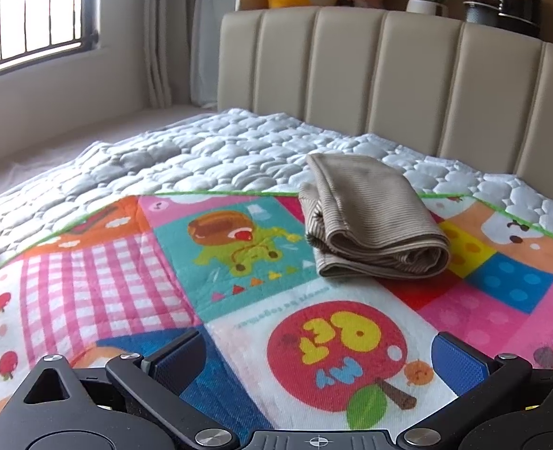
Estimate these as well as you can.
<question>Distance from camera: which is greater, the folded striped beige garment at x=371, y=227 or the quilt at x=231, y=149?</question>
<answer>The quilt.</answer>
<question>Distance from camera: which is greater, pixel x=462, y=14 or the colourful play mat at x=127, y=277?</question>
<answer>Pixel x=462, y=14.</answer>
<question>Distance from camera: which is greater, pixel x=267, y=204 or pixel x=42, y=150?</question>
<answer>Pixel x=42, y=150.</answer>
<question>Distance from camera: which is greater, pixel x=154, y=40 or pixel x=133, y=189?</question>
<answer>Pixel x=154, y=40.</answer>
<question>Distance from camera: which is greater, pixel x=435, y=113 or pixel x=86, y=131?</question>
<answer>Pixel x=86, y=131.</answer>
